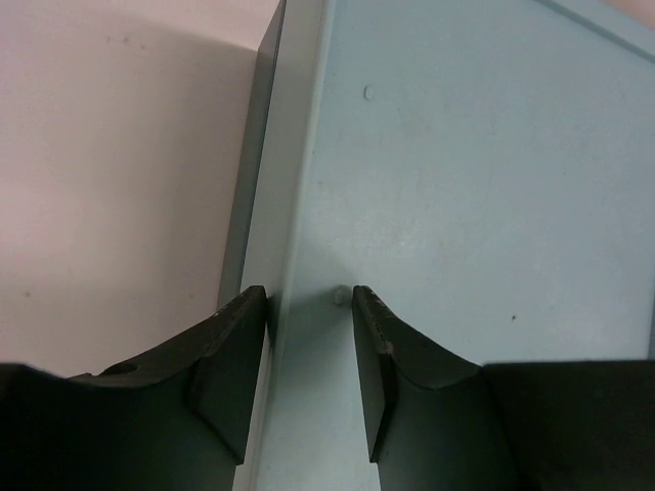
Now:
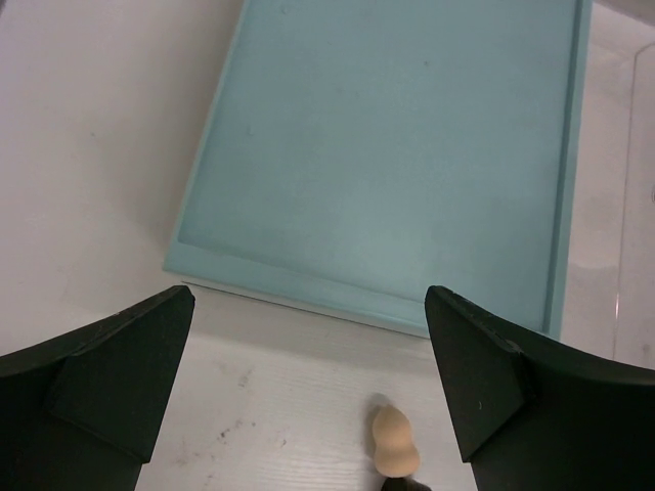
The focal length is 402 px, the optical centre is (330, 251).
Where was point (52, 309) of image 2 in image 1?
out of view
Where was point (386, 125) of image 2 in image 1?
hidden
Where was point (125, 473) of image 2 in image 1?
on the gripper
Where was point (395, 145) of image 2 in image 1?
hidden
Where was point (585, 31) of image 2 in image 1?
out of view
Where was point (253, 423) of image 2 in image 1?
out of view
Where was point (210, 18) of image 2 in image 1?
[183, 102]
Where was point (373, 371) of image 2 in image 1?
out of view
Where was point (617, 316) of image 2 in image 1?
hidden
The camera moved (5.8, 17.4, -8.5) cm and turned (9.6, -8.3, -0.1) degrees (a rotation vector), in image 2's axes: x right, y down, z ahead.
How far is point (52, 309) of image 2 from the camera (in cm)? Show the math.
Same point in image 1: out of view, so can't triangulate
Depth ≈ 32.4 cm
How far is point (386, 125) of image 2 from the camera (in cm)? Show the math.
Same point in image 1: hidden, so can't triangulate
Depth ≈ 23.7 cm
